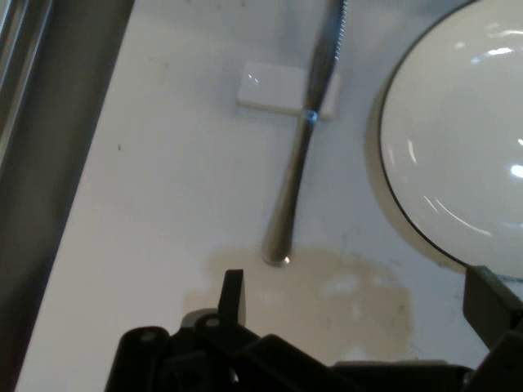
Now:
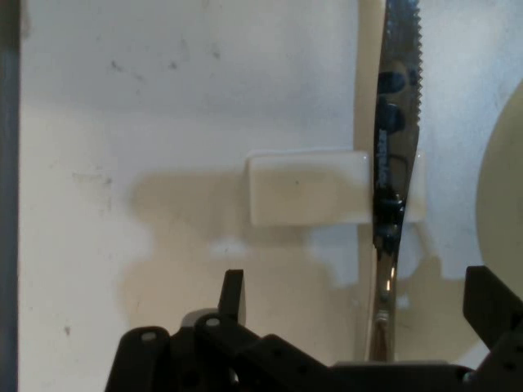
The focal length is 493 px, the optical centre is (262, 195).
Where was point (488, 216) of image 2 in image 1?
[372, 126]
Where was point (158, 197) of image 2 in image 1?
[191, 79]
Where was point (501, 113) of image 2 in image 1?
[393, 68]
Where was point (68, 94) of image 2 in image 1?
[159, 12]
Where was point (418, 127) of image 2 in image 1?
[342, 63]
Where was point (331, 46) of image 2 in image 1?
[308, 12]
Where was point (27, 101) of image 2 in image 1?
[136, 12]
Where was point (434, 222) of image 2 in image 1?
[341, 124]
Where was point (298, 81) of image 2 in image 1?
[285, 28]
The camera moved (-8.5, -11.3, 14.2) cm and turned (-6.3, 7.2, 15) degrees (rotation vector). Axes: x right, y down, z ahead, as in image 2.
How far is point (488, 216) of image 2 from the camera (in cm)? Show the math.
Match in image 1: (372, 126)
Lens distortion: small
Without the rotation = (372, 126) rotated by (6.3, -7.2, -15) degrees = (282, 53)
Shift in x = 282 − 488 = -206 px
Pixels from centre = 282 − 262 = 20 px
Depth = (focal length × move right − pixels from centre × move ahead) / shift = (493 × (-8.5) − 20 × 14.2) / (-206) = (-4190.5 − 284) / (-206) = -4474.5 / (-206) = 21.7 cm
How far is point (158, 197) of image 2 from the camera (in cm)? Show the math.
Match in image 1: (191, 79)
Lens distortion: small
Without the rotation = (191, 79) rotated by (6.3, -7.2, -15) degrees = (87, 48)
Shift in y = 48 − 197 = -149 px
Pixels from centre = 48 − 195 = -147 px
Depth = (focal length × move down − pixels from centre × move ahead) / shift = (493 × (-11.3) − (-147) × 14.2) / (-149) = (-5570.9 − (-2087.4)) / (-149) = -3483.5 / (-149) = 23.4 cm
